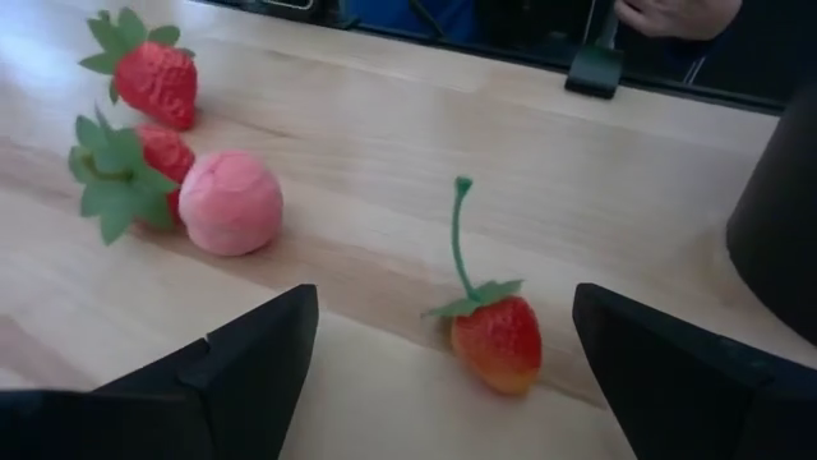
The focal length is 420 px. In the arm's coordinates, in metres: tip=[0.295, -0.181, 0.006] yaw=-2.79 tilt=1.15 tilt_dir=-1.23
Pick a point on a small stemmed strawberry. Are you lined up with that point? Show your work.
Small stemmed strawberry: pixel (497, 344)
Spot straight below the gripper: (449, 312)
Gap right in the picture ≈ 0.012 m
Gap up in the picture ≈ -0.011 m
Picture right, in the arm's axes = (cos(yaw), sin(yaw)) = (cos(-2.79), sin(-2.79)) = (-0.939, -0.344)
Picture up, in the arm's axes = (-sin(yaw), cos(yaw)) = (0.344, -0.939)
Move = gap right × picture right + gap up × picture up = 0.012 × (-0.939, -0.344) + (-0.011) × (0.344, -0.939) = (-0.015, 0.006) m
Target = tip + move = (0.295, -0.181) + (-0.015, 0.006) = (0.280, -0.175) m
Length of the move = √((-0.015)² + 0.006²) = 0.016 m
Lined up (within 0.02 m)? 0.016 < 0.02, so yes
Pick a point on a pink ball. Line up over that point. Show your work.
Pink ball: pixel (230, 202)
Spot straight below the gripper: (449, 312)
Gap right in the picture ≈ -0.065 m
Gap up in the picture ≈ 0.030 m
Picture right, in the arm's axes = (cos(yaw), sin(yaw)) = (cos(-2.79), sin(-2.79)) = (-0.939, -0.344)
Picture up, in the arm's axes = (-sin(yaw), cos(yaw)) = (0.344, -0.939)
Move = gap right × picture right + gap up × picture up = -0.065 × (-0.939, -0.344) + 0.030 × (0.344, -0.939) = (0.071, -0.006) m
Target = tip + move = (0.295, -0.181) + (0.071, -0.006) = (0.366, -0.187) m
Length of the move = √(0.071² + (-0.006)²) = 0.071 m
Lined up before the move (within 0.02 m)? 0.071 ≥ 0.02, so no
